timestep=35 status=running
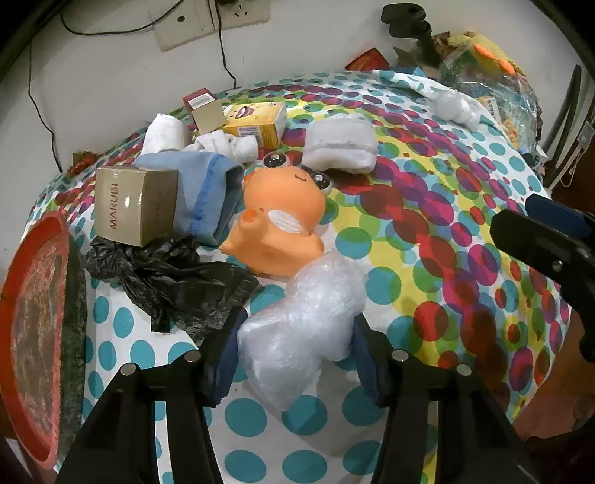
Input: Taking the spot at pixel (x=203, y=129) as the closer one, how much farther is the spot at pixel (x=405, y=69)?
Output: 122 mm
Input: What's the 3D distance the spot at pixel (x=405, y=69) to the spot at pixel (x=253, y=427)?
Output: 547 mm
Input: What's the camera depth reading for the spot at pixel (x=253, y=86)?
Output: 298 mm
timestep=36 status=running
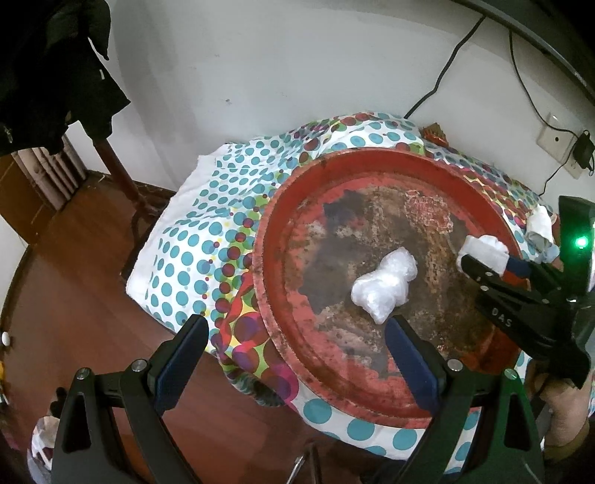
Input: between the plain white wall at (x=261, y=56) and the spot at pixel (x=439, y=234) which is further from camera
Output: the plain white wall at (x=261, y=56)
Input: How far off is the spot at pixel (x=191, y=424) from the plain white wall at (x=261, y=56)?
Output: 1158 mm
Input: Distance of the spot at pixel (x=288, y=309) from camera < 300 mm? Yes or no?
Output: yes
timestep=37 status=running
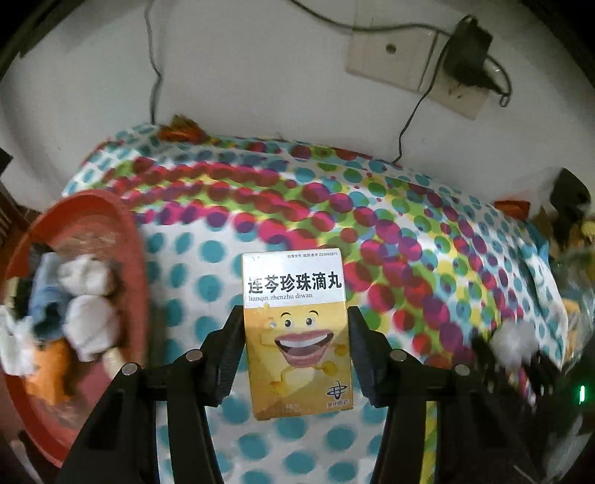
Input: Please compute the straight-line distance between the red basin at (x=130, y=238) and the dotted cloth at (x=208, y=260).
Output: 77 mm
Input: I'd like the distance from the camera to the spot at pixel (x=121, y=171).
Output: 232 mm
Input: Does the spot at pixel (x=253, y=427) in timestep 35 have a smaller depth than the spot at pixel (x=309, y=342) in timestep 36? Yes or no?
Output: yes
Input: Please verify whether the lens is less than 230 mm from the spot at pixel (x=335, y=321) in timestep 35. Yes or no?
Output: yes
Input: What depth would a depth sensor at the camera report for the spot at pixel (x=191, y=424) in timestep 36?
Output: 619 mm
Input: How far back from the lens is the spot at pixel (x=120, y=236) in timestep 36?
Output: 1055 mm
